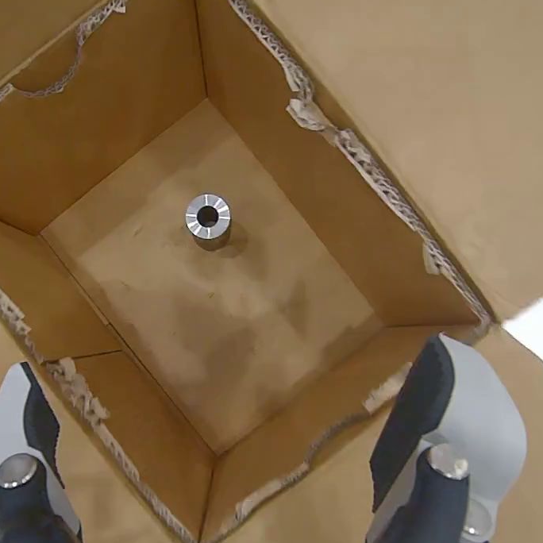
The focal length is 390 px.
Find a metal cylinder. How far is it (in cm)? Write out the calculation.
Position in the image: (208, 214)
Endpoints: (185, 221), (230, 221)
Size in the image = 230 - 185 = 45 px
Real size ≈ 3.9 cm
Distance from the camera = focal length · real size / size in the image = 390 · 3.9 / 45 = 33.8 cm
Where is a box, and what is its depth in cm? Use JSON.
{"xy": [416, 148], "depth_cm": 21.8}
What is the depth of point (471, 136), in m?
0.21
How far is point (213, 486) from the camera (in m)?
0.31
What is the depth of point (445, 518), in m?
0.07
